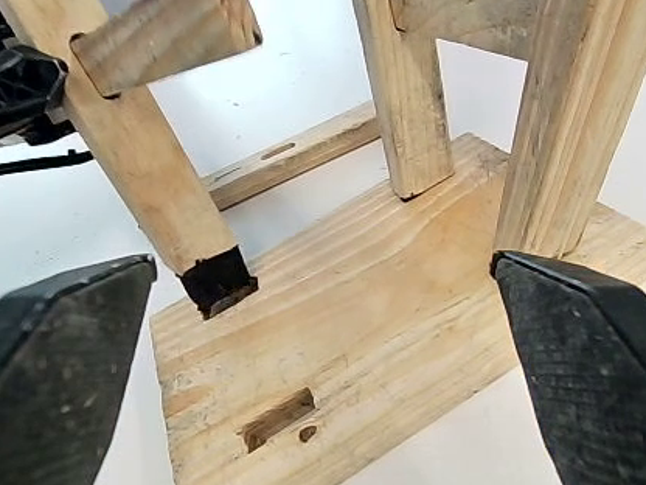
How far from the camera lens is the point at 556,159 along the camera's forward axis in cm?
17.0

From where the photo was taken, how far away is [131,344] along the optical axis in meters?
0.089

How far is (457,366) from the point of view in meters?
0.203

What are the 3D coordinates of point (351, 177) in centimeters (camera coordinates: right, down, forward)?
(2.2, -5.0, 36.9)

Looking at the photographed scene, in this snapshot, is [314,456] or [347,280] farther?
[347,280]

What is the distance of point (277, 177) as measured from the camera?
0.390 m

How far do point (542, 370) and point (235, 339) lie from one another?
18.9 centimetres

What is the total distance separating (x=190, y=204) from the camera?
24.7 centimetres

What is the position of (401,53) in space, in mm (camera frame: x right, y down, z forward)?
(41, -98, 248)

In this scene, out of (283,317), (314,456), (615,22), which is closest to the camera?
(615,22)

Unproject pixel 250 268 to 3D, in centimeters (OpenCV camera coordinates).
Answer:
(-4.5, 1.6, 28.9)

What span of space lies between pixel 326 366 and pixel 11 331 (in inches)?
6.64

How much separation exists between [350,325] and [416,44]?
148 millimetres

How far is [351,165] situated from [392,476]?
244 mm

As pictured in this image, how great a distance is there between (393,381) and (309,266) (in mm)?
94

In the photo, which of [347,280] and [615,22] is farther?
[347,280]

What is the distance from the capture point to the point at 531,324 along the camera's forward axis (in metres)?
0.087

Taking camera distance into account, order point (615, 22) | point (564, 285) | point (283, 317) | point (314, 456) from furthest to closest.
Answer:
1. point (283, 317)
2. point (314, 456)
3. point (615, 22)
4. point (564, 285)

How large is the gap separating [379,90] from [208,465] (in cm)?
20.3

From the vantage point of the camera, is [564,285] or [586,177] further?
[586,177]

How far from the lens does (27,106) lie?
0.685ft

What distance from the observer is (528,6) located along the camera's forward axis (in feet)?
0.524

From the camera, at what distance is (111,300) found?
8.2 cm
